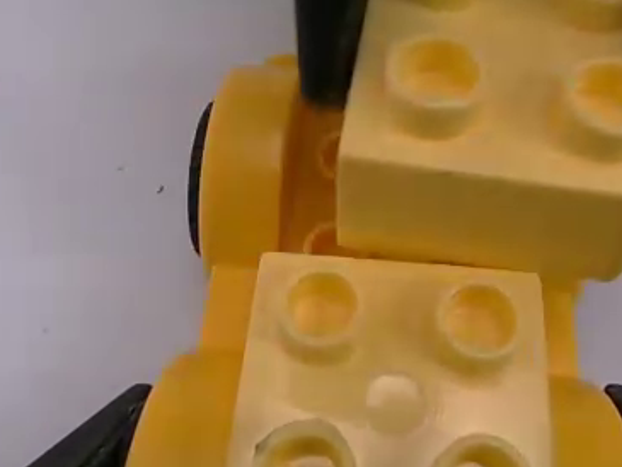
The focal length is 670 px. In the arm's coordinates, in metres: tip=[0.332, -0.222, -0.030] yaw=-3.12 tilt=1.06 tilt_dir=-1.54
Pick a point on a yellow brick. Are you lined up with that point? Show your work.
Yellow brick: pixel (392, 459)
Going straight down, the gripper lands at: (370, 425)
Offset right in the picture ≈ 0.003 m
Offset up in the picture ≈ -0.011 m
Picture right, in the arm's axes = (cos(yaw), sin(yaw)) = (cos(-3.12), sin(-3.12)) = (-1.000, -0.022)
Picture up, in the arm's axes = (-sin(yaw), cos(yaw)) = (0.022, -1.000)
Move = offset right × picture right + offset up × picture up = 0.003 × (-1.000, -0.022) + (-0.011) × (0.022, -1.000) = (-0.003, 0.011) m
Target = tip + move = (0.332, -0.222) + (-0.003, 0.011) = (0.329, -0.211) m
Length of the move = √((-0.003)² + 0.011²) = 0.011 m
Lined up (within 0.02 m)? 0.011 < 0.02, so yes
